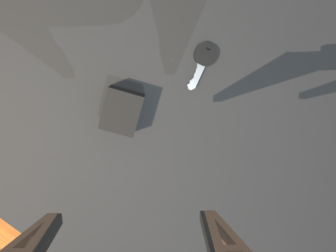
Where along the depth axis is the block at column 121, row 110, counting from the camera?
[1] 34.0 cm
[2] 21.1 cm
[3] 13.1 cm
2
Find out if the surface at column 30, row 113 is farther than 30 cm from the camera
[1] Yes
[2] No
2
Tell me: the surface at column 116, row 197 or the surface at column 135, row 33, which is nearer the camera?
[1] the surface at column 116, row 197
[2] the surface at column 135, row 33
2
